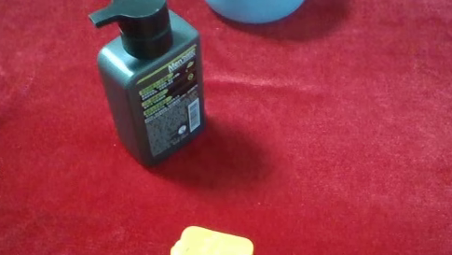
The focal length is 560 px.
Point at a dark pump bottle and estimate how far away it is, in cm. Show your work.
Location: (150, 66)
Edge pixels: (103, 85), (201, 57)
Apparent span = sqrt((201 - 103)^2 + (85 - 57)^2) = 102 px
Real span: about 6.7 cm
Distance from the camera = focal length * real span / apparent span = 560 * 6.7 / 102 = 36.8 cm
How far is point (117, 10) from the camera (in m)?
0.33
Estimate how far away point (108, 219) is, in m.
0.41
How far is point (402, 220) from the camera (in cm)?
40.3
